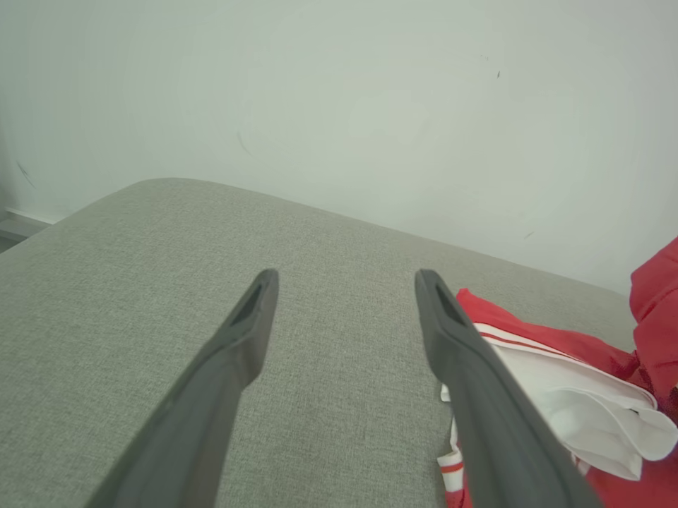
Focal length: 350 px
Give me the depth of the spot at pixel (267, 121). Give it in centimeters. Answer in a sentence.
Looking through the camera, the spot at pixel (267, 121) is about 59.1 cm away.
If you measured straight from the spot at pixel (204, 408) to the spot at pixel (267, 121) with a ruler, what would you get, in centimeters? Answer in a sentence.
A straight line from the spot at pixel (204, 408) to the spot at pixel (267, 121) would be 59.4 cm long.
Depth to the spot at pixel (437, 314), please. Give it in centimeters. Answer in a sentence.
Measured from the camera, the spot at pixel (437, 314) is 8.3 cm away.
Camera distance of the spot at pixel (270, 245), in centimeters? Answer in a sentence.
In camera coordinates, the spot at pixel (270, 245) has a depth of 35.6 cm.
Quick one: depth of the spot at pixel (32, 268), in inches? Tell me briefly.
The depth of the spot at pixel (32, 268) is 10.8 in.
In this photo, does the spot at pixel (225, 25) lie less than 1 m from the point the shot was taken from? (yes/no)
Yes
